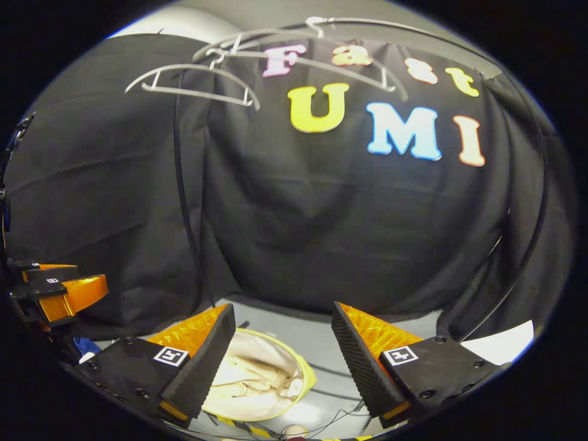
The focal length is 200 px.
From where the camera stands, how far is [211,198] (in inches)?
40.41

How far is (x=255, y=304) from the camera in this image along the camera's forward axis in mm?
1164

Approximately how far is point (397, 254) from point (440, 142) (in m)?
0.687

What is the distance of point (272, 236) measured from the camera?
1000 millimetres

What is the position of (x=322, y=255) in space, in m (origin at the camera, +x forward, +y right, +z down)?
(0.967, 0.145, 0.197)

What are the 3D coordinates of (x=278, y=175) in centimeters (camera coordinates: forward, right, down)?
(91.5, -7.3, -24.5)

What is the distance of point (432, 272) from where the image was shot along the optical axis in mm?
861

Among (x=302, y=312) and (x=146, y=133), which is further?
(x=302, y=312)

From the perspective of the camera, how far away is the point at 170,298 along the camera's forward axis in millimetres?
951

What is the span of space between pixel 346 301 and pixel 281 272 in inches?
17.37

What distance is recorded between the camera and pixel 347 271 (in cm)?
96.5

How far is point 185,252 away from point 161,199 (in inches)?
15.37

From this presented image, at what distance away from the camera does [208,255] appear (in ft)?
3.514

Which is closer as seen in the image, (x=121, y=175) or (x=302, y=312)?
(x=121, y=175)

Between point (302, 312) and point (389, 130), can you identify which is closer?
point (389, 130)

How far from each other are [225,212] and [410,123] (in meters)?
1.109

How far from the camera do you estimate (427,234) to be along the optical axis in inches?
32.18

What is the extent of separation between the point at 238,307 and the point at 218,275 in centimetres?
27.1

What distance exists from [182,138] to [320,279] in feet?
3.787

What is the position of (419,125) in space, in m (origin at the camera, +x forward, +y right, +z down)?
(0.707, 0.622, -0.526)

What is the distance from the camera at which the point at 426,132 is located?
0.705 meters
